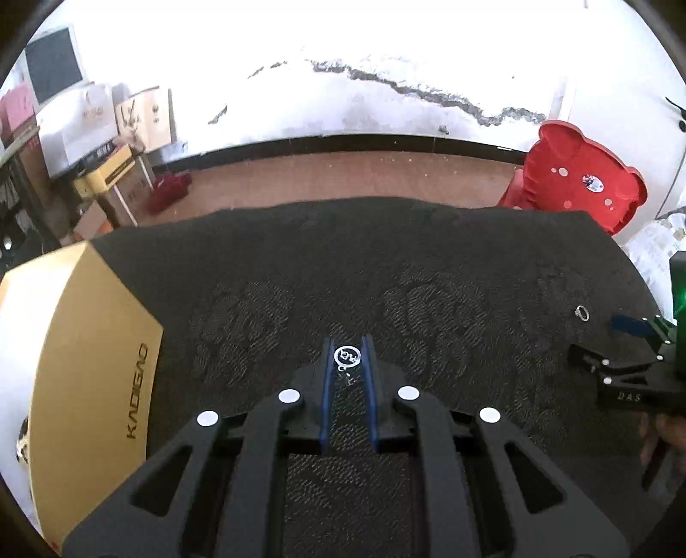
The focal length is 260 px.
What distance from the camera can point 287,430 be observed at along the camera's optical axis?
0.068 meters

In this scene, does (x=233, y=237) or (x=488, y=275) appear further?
(x=233, y=237)

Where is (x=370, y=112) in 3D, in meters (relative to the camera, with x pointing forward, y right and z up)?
(1.160, 0.137, 0.854)

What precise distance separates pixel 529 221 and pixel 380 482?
338 mm

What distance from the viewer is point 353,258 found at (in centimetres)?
23.6

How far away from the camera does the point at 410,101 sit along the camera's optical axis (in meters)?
1.106

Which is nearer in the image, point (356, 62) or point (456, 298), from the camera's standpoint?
point (456, 298)

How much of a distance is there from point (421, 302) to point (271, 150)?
4.491 feet

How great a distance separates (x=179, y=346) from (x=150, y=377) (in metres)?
0.038

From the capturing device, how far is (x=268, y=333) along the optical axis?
0.191 m

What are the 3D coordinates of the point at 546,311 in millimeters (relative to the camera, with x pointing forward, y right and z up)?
(195, 193, -32)

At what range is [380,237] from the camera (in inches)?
9.98

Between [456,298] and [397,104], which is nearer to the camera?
[456,298]

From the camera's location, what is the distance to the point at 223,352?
18.0 centimetres

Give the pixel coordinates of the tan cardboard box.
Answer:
(82,365)

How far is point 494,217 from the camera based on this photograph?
27.9 centimetres

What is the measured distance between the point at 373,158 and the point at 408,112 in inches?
12.98

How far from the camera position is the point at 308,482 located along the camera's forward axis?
0.125 metres

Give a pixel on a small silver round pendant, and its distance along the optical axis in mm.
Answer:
(345, 355), 121 mm
